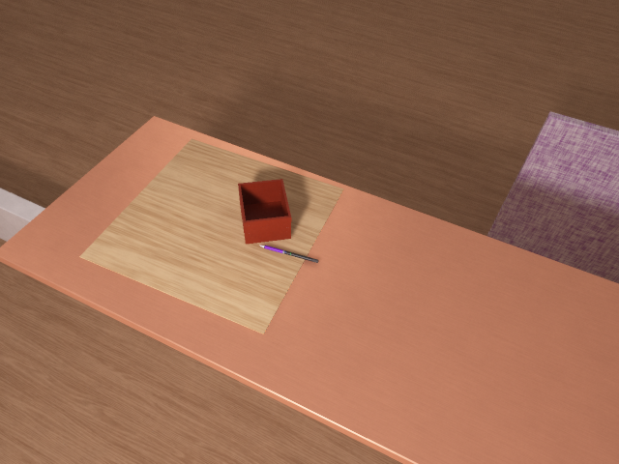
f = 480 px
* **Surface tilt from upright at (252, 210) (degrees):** 90
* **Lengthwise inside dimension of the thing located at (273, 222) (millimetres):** 106
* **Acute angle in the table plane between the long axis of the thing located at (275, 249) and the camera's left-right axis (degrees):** 17
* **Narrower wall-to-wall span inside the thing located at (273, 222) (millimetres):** 89
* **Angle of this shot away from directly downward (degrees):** 40
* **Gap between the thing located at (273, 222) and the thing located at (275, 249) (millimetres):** 10
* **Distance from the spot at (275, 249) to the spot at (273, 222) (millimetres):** 61
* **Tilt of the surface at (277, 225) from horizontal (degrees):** 90
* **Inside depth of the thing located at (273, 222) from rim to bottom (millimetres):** 65
